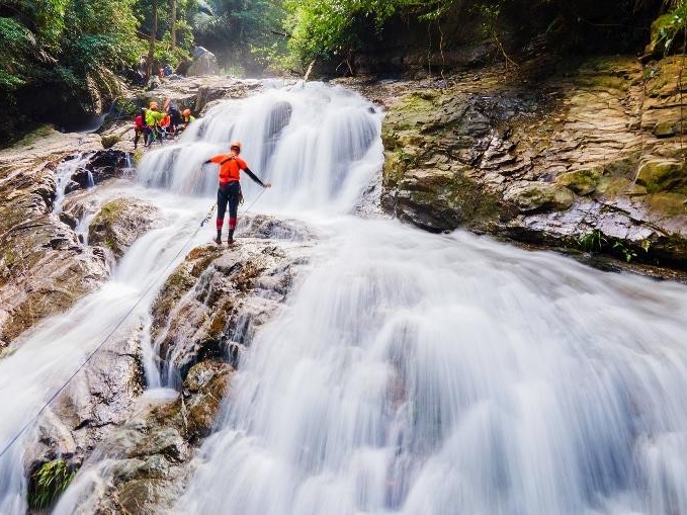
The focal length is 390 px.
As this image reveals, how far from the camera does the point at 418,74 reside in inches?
486

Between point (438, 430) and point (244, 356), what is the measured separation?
6.99 feet

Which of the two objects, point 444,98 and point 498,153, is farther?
point 444,98

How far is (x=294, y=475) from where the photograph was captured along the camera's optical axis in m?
3.43

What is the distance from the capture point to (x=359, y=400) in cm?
373

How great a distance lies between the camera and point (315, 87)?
13617 mm

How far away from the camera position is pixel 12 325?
5.64 meters

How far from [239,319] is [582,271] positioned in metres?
4.39

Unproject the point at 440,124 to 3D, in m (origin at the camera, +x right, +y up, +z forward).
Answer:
(1.82, 2.50, 7.44)

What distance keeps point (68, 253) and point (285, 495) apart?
6.21 m

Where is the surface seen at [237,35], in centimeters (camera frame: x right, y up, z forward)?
(-959, 1987, 3459)

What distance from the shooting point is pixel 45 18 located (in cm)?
1366

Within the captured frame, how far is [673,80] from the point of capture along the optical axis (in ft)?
19.4

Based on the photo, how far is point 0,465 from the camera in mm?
3748

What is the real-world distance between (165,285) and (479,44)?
10.1 metres

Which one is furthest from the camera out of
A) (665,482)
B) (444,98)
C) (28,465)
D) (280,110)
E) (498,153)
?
(280,110)

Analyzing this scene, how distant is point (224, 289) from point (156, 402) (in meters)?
1.50

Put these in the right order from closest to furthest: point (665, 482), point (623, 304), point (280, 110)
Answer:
1. point (665, 482)
2. point (623, 304)
3. point (280, 110)

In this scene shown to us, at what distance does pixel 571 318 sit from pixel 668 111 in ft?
12.1

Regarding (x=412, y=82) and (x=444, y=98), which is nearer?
(x=444, y=98)

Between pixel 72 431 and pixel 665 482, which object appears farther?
pixel 72 431

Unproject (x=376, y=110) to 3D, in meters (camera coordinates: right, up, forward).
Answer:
(0.89, 3.99, 10.64)

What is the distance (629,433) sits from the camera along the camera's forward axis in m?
3.26
